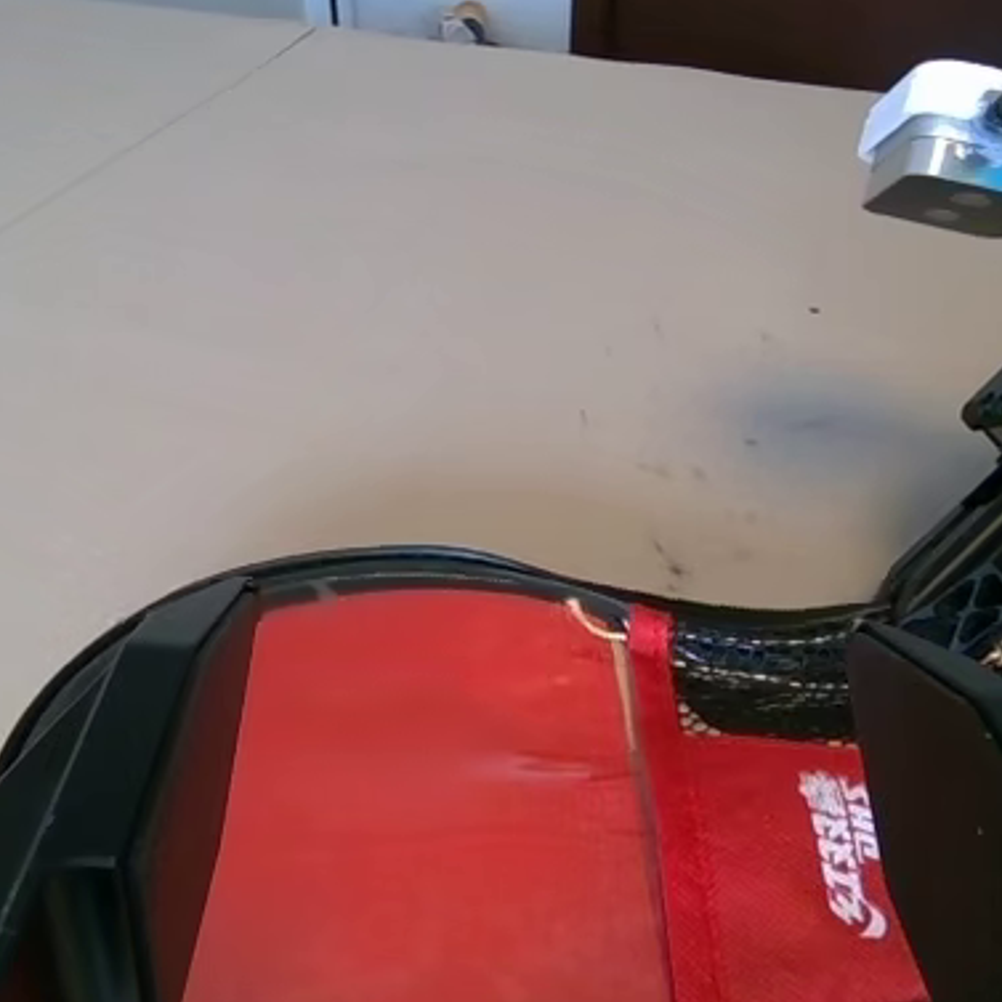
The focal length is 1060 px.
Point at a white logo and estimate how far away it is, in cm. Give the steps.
Position in the image: (846, 838)
Edge pixels: (830, 775), (868, 935)
Size in the image = sqrt((868 - 830)^2 + (935 - 775)^2) = 164 px
Actual size: about 3.6 cm
Depth = focal length * actual size / size in the image = 1060 * 3.6 / 164 = 23.3 cm
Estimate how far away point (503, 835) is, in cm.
23.9
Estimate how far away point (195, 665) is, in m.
0.101
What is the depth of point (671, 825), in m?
0.235
